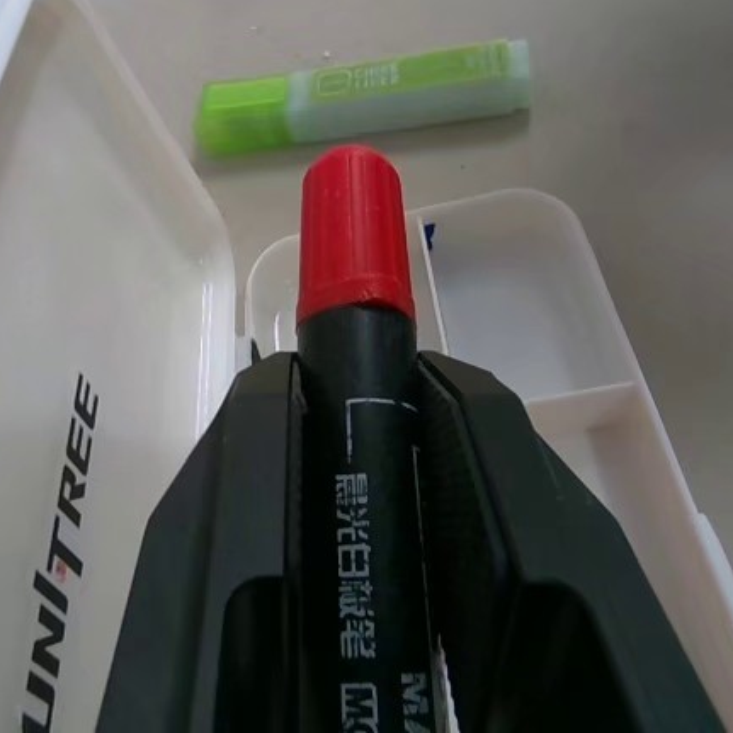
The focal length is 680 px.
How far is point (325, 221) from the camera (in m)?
0.105
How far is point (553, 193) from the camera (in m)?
0.192
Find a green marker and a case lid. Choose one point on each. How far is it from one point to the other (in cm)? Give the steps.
Green marker: pixel (478, 79), depth ≈ 21.4 cm
Case lid: pixel (56, 249), depth ≈ 13.1 cm
Difference across the image ≈ 12.3 cm
Depth difference = 21.4 − 13.1 = 8.3 cm
Total distance = √(difference across the image² + depth difference²) = √(12.3² + 8.3²) = 14.8 cm
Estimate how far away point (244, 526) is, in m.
0.062
